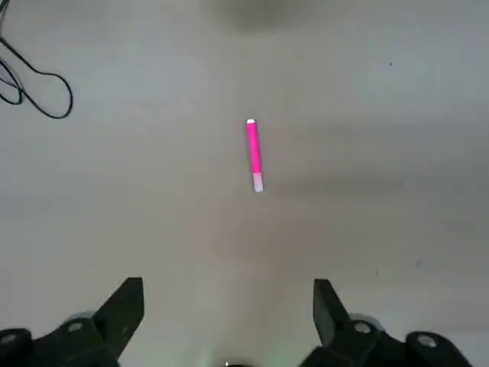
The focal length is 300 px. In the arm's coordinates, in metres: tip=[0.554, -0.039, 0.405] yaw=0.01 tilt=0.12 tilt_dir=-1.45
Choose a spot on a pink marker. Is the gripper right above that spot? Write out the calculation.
Pink marker: pixel (252, 128)
Spot straight below the gripper: (242, 162)
Gap right in the picture ≈ 0.020 m
Gap up in the picture ≈ 0.063 m
Picture right, in the arm's axes = (cos(yaw), sin(yaw)) = (cos(0.01), sin(0.01)) = (1.000, 0.010)
Picture up, in the arm's axes = (-sin(yaw), cos(yaw)) = (-0.010, 1.000)
Move = gap right × picture right + gap up × picture up = 0.020 × (1.000, 0.010) + 0.063 × (-0.010, 1.000) = (0.019, 0.063) m
Goal = tip + move = (0.554, -0.039) + (0.019, 0.063) = (0.573, 0.024) m
Length of the move = √(0.019² + 0.063²) = 0.066 m
Lined up (within 0.02 m)? 0.066 ≥ 0.02, so no
